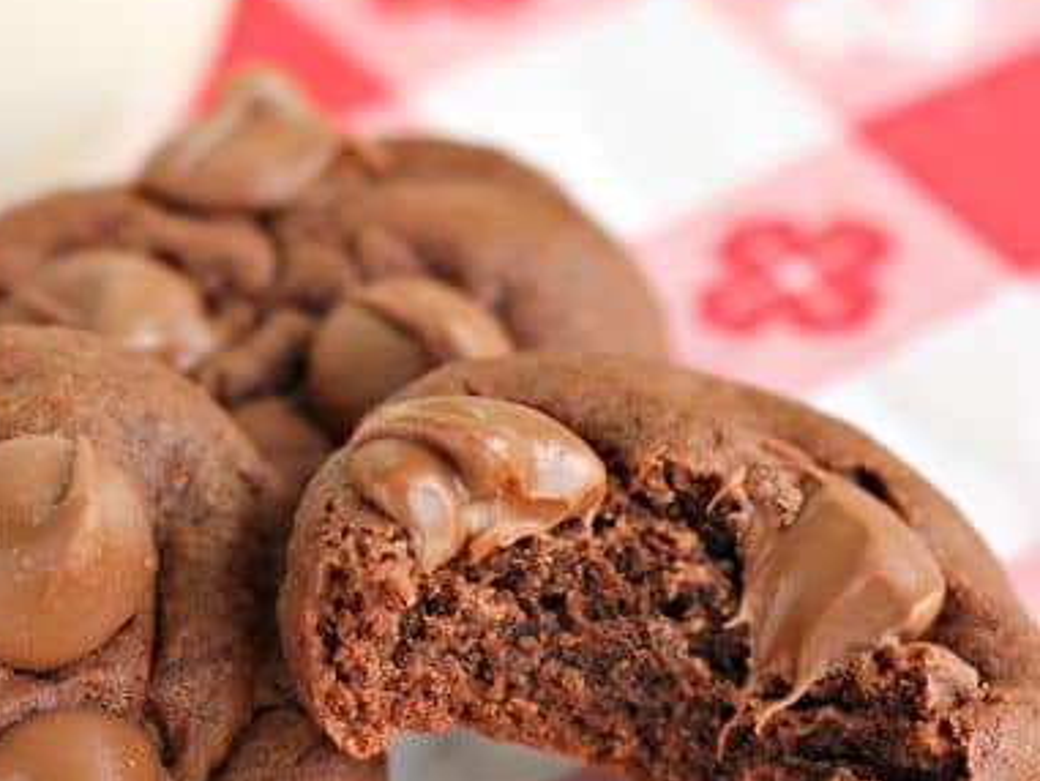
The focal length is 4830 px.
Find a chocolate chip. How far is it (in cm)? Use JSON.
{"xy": [473, 473], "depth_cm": 30.8}
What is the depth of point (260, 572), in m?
0.322
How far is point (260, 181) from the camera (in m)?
0.359
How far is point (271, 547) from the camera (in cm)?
32.3
